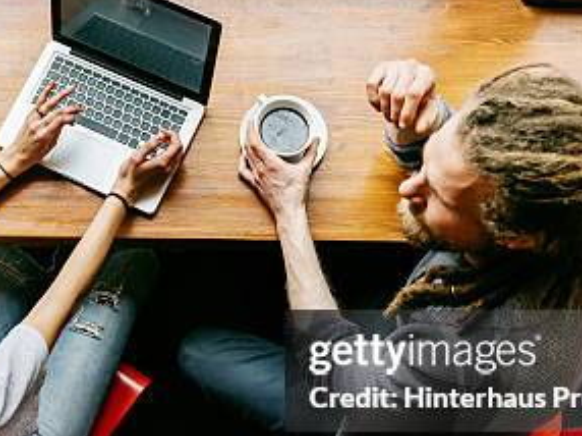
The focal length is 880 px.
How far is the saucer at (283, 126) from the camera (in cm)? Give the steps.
Endpoints: (244, 115), (328, 143)
Physical span ≈ 15.6 cm
Span in pixels = √((328 − 244)² + (143 − 115)²) = 89 px
Distance = focal length × physical span ÷ span in pixels = 880 × 15.6 ÷ 89 = 154.2 cm
